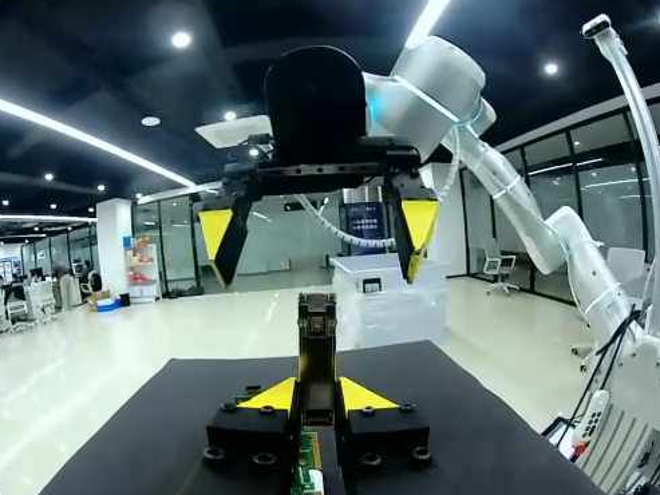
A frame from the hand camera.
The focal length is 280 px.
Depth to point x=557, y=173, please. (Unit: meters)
3.16
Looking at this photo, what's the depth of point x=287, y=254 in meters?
5.46
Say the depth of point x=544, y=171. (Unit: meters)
3.43
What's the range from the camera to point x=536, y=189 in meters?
3.61
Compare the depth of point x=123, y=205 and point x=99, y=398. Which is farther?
point x=123, y=205
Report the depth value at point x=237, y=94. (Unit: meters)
2.68
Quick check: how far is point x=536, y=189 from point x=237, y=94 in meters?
4.48
